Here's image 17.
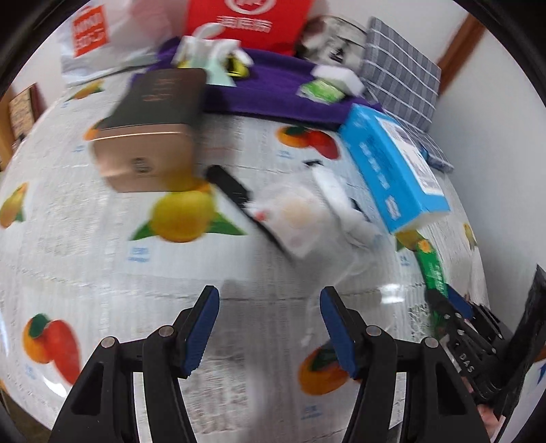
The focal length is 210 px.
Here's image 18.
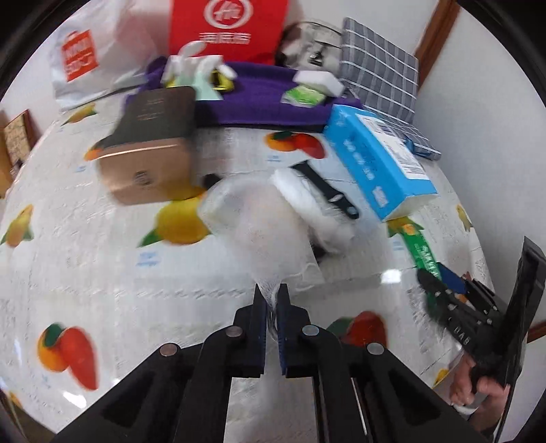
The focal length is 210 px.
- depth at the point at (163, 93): 161 mm
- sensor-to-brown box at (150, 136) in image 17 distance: 107 mm
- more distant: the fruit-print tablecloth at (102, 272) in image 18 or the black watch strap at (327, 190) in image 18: the black watch strap
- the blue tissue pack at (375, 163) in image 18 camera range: 200 mm
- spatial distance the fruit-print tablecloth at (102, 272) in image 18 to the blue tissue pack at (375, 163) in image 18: 285 mm
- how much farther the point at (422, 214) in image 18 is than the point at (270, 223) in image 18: 93 mm
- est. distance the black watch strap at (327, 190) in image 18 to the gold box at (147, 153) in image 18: 182 mm
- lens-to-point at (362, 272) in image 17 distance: 174 mm
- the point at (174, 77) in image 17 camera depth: 136 mm
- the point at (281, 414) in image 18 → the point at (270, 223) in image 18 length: 147 mm
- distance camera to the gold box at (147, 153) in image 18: 125 mm
